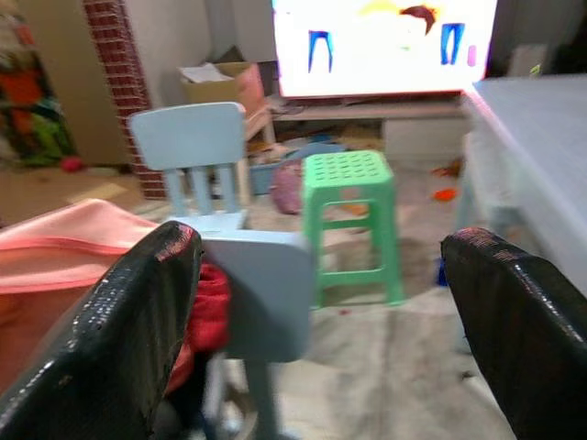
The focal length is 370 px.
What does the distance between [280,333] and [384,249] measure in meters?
0.70

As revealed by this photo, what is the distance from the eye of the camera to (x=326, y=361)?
105.2cm

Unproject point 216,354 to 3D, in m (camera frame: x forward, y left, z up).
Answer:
(0.374, 0.076, -0.138)

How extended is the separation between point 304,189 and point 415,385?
0.61 m

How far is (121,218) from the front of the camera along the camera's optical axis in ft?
1.33

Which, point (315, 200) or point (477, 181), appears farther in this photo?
point (315, 200)

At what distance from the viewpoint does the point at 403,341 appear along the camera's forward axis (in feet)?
3.55

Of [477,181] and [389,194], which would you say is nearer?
[477,181]

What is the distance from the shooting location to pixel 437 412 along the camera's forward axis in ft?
2.94

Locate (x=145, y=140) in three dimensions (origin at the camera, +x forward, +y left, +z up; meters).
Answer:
(1.198, 0.477, 0.247)

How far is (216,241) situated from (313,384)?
696 mm

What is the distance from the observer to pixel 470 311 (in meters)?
0.09

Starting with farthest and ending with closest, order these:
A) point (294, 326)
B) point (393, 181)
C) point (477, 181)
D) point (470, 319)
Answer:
1. point (393, 181)
2. point (477, 181)
3. point (294, 326)
4. point (470, 319)

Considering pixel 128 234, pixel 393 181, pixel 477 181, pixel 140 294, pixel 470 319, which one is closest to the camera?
pixel 140 294

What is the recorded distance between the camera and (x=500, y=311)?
76 mm

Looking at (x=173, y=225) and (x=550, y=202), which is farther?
(x=550, y=202)

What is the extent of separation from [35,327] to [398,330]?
999mm

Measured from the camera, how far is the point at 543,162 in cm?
37.3

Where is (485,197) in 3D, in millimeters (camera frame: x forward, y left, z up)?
(843, -439, 45)

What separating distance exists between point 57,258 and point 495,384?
1.232ft

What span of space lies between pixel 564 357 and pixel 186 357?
319 millimetres

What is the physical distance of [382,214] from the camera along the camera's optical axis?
1077 millimetres

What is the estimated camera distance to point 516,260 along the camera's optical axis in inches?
2.88
